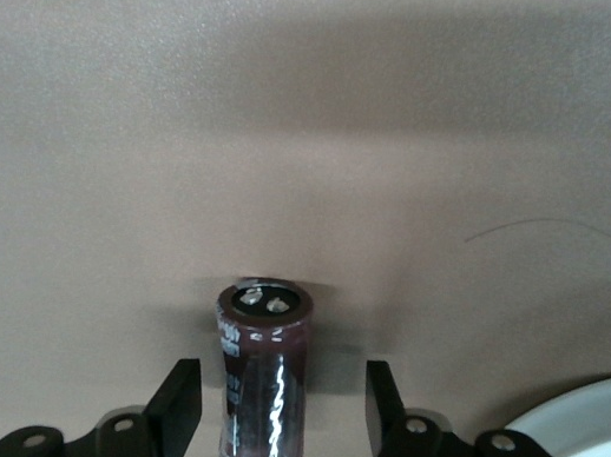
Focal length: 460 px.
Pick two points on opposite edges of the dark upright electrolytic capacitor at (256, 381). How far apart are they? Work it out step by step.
Actual span ≈ 2.6 cm
Endpoints: (225, 379), (305, 385)
Apparent span = √((305 - 225)² + (385 - 379)²) = 80 px
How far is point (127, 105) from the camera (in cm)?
13.7
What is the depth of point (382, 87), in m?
0.130
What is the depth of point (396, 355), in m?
0.159
